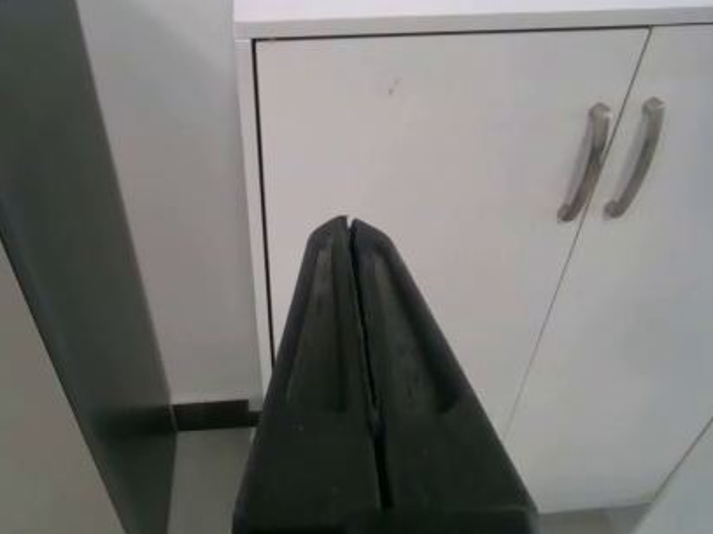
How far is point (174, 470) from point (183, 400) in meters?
0.085

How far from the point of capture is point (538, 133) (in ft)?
0.972

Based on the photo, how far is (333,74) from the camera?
25.5cm

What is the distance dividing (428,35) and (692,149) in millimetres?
167

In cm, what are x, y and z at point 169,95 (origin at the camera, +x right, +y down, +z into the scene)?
(-15.2, -13.9, 44.9)

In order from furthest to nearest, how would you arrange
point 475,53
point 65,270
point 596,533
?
point 596,533, point 65,270, point 475,53

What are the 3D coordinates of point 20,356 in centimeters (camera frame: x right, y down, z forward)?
(-21.4, 5.7, 34.6)

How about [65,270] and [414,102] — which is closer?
[414,102]

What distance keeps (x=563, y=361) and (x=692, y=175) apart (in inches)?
6.18

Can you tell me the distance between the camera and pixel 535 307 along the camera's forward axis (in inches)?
15.02

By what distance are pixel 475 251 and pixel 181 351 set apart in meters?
0.417

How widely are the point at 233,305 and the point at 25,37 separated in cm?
35.1

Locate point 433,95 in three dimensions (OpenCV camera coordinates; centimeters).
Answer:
(3.5, -8.0, 27.1)

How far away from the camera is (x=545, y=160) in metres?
0.307

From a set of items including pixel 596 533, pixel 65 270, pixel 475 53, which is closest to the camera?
pixel 475 53

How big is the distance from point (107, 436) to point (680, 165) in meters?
0.437

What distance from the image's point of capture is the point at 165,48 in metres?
0.424

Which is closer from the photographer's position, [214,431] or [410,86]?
[410,86]

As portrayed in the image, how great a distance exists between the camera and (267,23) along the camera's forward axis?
0.235m

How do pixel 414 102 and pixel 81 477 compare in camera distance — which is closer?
pixel 414 102

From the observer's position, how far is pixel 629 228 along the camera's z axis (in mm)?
353

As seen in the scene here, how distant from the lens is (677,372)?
0.462 metres

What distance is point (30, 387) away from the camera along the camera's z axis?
366mm
